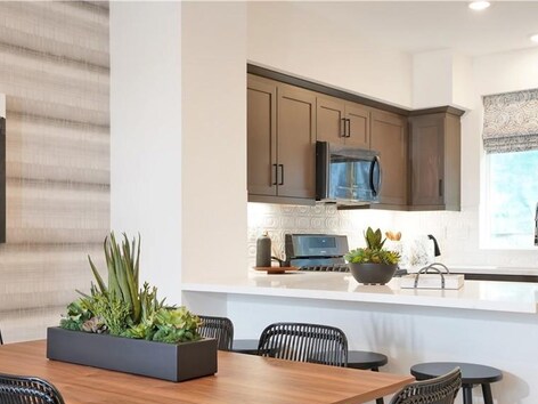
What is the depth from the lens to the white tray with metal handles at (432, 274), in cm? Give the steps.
Edges: (400, 278), (464, 279)
Physical size across the view ≈ 28.4 cm
Size in pixels = √((464 - 400)² + (279 - 278)²) = 64 px
Focal length ≈ 680 px
Depth = focal length × physical size / size in pixels = 680 × 28.4 / 64 = 301.8 cm
